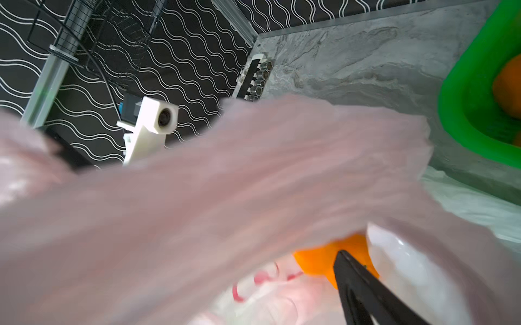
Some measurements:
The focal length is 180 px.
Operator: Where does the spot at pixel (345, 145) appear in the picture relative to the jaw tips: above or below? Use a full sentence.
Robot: In the picture, the spot at pixel (345, 145) is above the jaw tips.
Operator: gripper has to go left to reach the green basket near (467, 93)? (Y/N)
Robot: N
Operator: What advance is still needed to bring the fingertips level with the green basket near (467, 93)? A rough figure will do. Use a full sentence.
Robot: The fingertips would come level with the green basket near (467, 93) after a forward move of 15 cm.
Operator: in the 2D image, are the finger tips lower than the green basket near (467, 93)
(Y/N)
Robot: Y.
